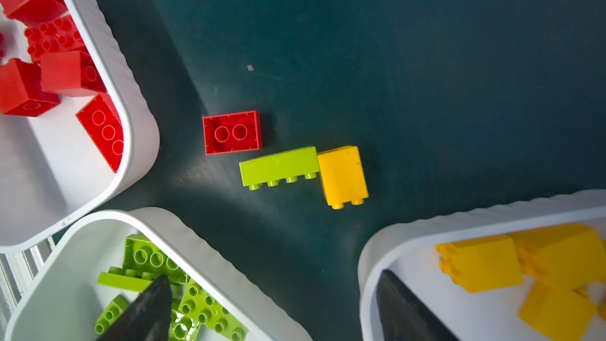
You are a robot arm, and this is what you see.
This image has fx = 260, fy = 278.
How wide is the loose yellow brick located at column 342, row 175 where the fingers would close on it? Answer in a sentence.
From the image, the width of the loose yellow brick located at column 342, row 175 is estimated at 1.3 inches.
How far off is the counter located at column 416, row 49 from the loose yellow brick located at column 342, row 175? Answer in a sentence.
A string stretched from the loose yellow brick located at column 342, row 175 to the counter located at column 416, row 49 would measure 4.9 inches.
